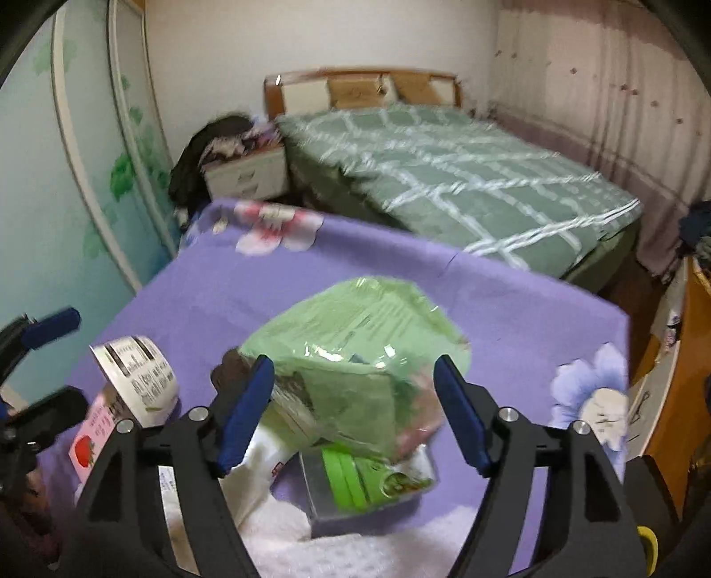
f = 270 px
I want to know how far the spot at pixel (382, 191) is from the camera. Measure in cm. 87.5 centimeters.
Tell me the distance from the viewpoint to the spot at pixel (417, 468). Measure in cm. 12.5 centimeters.
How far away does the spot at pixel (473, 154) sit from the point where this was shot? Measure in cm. 122.0 centimeters.
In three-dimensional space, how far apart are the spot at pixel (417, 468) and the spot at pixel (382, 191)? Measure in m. 0.867 meters.
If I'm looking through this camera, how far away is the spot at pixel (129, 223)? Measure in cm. 95.9 centimeters.
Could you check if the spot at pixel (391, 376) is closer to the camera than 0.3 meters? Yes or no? Yes.
